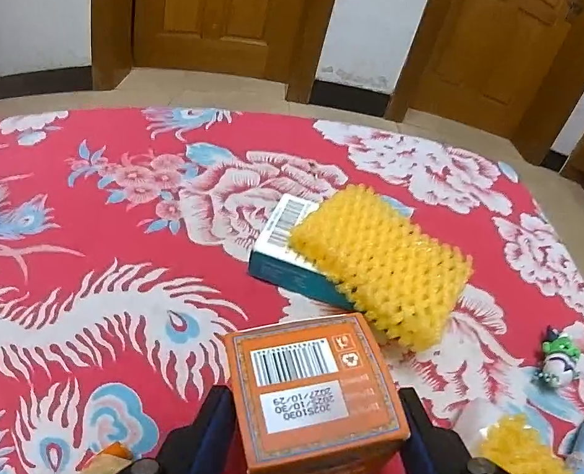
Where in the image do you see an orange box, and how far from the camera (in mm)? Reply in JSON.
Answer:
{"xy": [315, 383], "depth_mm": 99}

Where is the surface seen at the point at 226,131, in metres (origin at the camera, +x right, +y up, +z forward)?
(-0.052, 0.085, 0.293)

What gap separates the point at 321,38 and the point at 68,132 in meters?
1.405

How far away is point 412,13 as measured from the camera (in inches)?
52.14

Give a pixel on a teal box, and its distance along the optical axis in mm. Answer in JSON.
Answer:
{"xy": [284, 260], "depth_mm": 178}

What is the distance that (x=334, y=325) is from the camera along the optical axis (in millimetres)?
114

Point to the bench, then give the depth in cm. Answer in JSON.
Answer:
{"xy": [104, 198], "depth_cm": 21.8}

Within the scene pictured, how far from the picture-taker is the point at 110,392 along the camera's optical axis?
0.137 meters

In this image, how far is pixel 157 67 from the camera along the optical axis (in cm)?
171.4

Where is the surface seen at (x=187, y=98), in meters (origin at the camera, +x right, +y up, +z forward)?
(-0.441, 0.598, 1.509)

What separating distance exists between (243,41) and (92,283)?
173.5 centimetres

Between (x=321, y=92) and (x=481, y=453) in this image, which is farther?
(x=321, y=92)

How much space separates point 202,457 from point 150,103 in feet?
5.286

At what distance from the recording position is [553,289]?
0.765 ft

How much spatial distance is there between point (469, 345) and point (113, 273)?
192mm

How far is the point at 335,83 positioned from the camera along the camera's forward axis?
1572 millimetres

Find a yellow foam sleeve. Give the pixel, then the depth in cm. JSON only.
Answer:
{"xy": [377, 266], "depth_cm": 16.6}

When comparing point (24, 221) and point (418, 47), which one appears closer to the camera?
point (24, 221)

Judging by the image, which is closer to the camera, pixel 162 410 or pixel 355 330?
pixel 355 330

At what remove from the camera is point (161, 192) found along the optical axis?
22.7cm

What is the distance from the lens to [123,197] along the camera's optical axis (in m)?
0.220
